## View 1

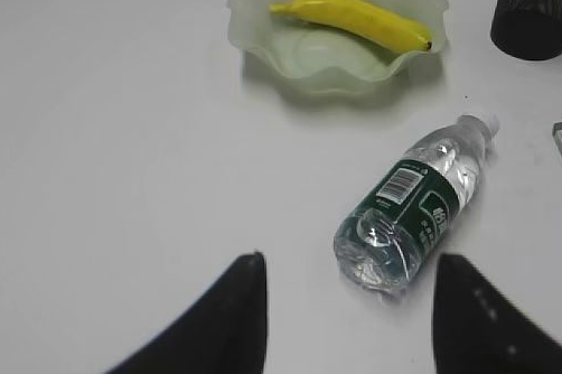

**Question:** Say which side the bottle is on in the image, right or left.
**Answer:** right

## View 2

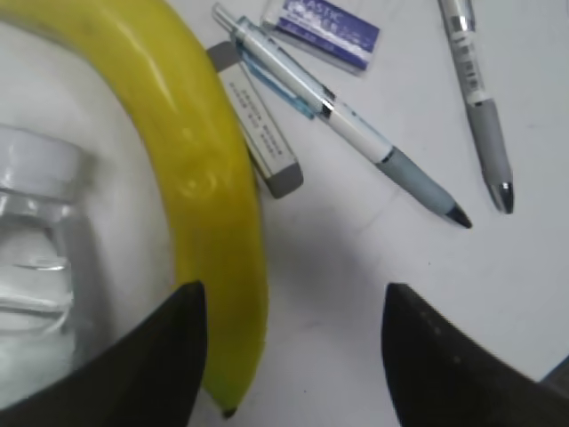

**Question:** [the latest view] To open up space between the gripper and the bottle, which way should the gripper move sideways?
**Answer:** right

